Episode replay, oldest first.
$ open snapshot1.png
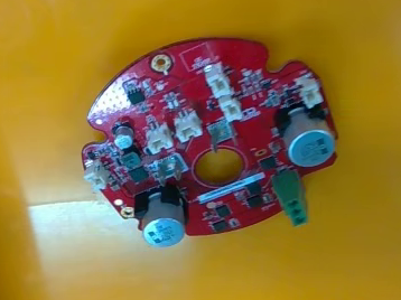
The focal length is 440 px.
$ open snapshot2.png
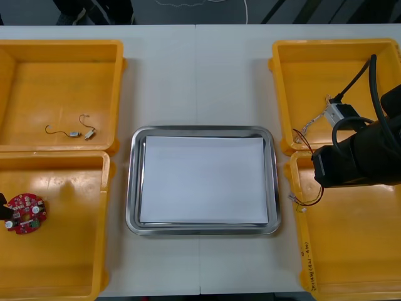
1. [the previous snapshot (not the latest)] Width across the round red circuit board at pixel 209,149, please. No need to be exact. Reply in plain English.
Roughly 9 cm.
